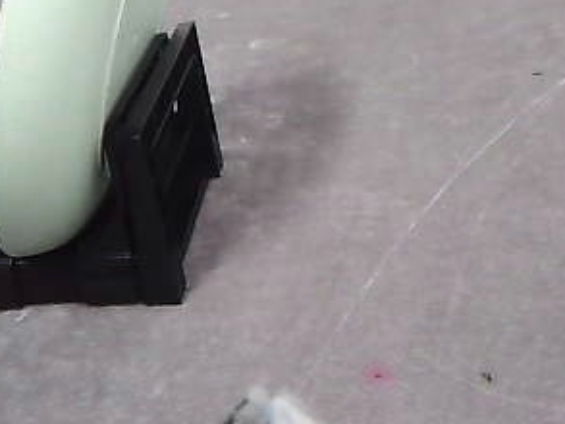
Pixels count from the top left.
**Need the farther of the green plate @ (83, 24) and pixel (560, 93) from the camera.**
pixel (560, 93)

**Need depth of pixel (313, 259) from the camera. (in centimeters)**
37.2 cm

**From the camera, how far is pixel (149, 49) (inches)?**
15.0 in

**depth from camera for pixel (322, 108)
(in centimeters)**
49.6 cm

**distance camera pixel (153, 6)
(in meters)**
0.373 m

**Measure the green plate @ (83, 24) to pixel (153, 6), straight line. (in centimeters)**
9.7 cm

